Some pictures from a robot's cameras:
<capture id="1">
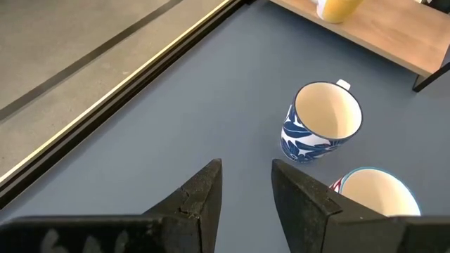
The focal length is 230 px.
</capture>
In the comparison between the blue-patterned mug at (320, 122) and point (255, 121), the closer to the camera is the blue-patterned mug at (320, 122).
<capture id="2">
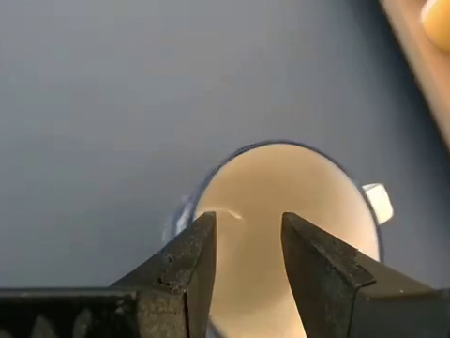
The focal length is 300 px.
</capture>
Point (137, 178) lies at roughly 20.2 cm from the camera.
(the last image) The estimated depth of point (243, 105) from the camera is 24.5 cm.
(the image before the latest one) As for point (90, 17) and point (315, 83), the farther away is point (90, 17).
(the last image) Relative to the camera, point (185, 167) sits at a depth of 21.5 cm.
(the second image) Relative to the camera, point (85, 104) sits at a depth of 20.1 cm.
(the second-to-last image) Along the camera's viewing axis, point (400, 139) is 37.7 cm out.
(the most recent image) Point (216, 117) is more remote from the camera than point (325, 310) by 16.2 cm.
